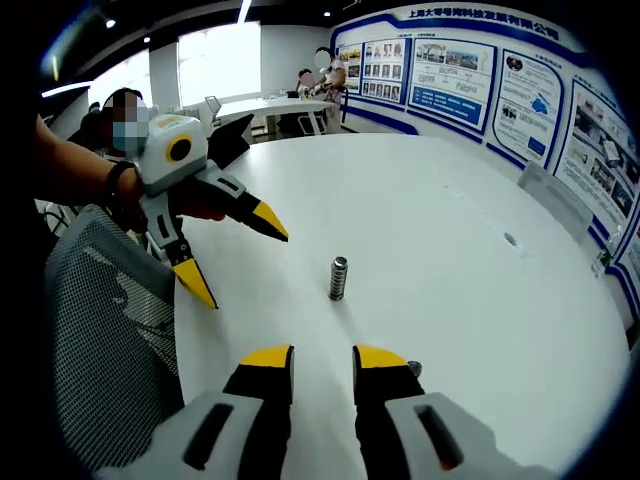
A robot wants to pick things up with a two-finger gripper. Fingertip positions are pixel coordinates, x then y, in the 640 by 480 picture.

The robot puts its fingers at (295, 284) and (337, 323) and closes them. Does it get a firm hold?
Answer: No

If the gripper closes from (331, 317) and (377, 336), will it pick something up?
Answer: No

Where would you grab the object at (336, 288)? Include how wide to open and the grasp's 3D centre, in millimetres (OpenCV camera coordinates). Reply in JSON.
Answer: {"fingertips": [[328, 271], [350, 292]], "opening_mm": 33, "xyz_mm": [15, 34, 211]}

